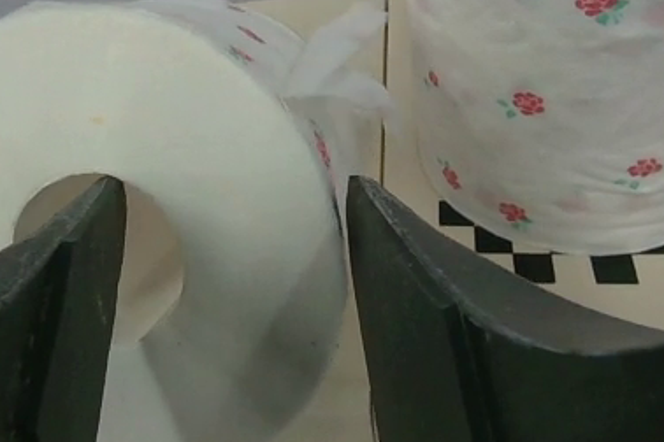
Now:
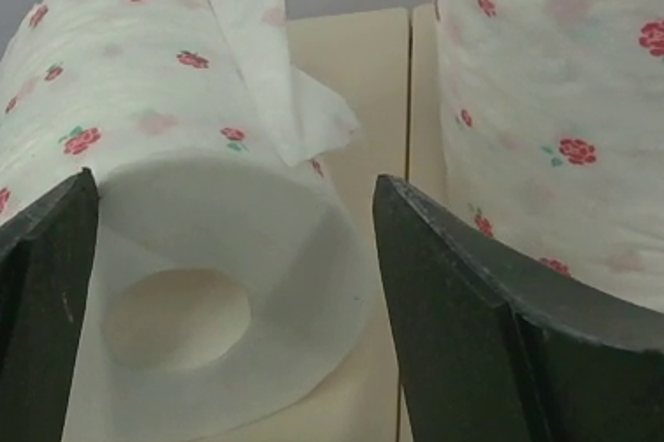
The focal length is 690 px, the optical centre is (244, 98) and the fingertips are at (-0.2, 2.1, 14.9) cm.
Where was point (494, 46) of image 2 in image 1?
[455, 11]
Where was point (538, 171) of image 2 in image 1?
[495, 122]
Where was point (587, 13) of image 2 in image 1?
out of view
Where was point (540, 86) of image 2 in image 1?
[494, 46]
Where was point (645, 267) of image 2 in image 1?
[590, 206]
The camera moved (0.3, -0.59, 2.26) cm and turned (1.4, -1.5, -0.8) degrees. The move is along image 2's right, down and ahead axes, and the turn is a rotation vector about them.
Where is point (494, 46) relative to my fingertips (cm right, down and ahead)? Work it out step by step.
Match in image 1: (455, 11)
Lens distortion: small
Without the rotation = (455, 11) rotated by (-1.4, 1.5, 0.8) degrees = (475, 31)
Parallax in x = 475 - 494 = -19 px
Pixels from centre = 475 - 244 = 231 px
Depth = (focal length × move right - pixels from centre × move ahead) / parallax = (690 × 0.3 - 231 × 2.26) / (-19) = (207 - 522.06) / (-19) = -315.06 / (-19) = 16.6 cm
Right of the camera = (x - centre x) × depth / focal length = (494 - 244) × 16.6 / 690 = 6.0 cm
Down from the camera = (y - centre y) × depth / focal length = (46 - 98) × 16.6 / 690 = -1.3 cm
From the fingertips = (right, down, depth) - fingertips = (6.0, -1.3, 16.6) - (-0.2, 2.1, 14.9) = (6.2, -3.4, 1.7) cm
Is that point where the fingertips would close? no
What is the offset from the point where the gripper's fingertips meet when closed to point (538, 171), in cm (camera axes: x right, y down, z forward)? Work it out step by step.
Match in image 1: (495, 122)
Lens distortion: small
Without the rotation = (495, 122) rotated by (-1.4, 1.5, 0.8) degrees = (515, 143)
Parallax in y = 143 - 171 = -28 px
Pixels from centre = 143 - 98 = 45 px
Depth = (focal length × move down - pixels from centre × move ahead) / parallax = (690 × (-0.59) - 45 × 2.26) / (-28) = (-407.1 - 101.7) / (-28) = -508.8 / (-28) = 18.2 cm
Right of the camera = (x - centre x) × depth / focal length = (538 - 244) × 18.2 / 690 = 7.8 cm
Down from the camera = (y - centre y) × depth / focal length = (171 - 98) × 18.2 / 690 = 1.9 cm
From the fingertips = (right, down, depth) - fingertips = (7.8, 1.9, 18.2) - (-0.2, 2.1, 14.9) = (8.0, -0.2, 3.3) cm
Is that point where the fingertips would close? no
